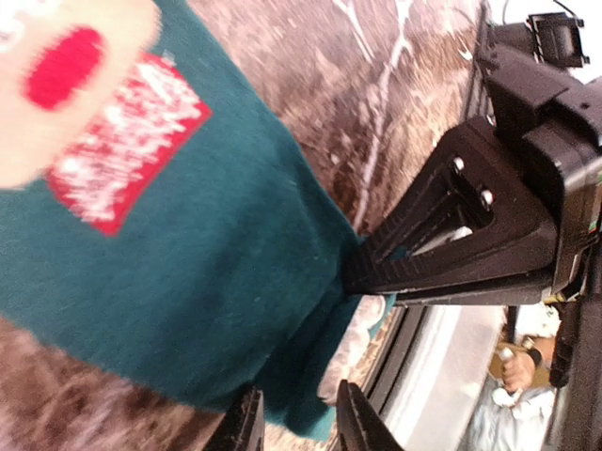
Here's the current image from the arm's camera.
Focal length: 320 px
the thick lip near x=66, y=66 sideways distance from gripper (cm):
5 left
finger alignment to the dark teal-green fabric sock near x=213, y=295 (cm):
2 left, 3 up
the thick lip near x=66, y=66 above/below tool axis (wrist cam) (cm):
9 up
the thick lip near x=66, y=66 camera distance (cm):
5
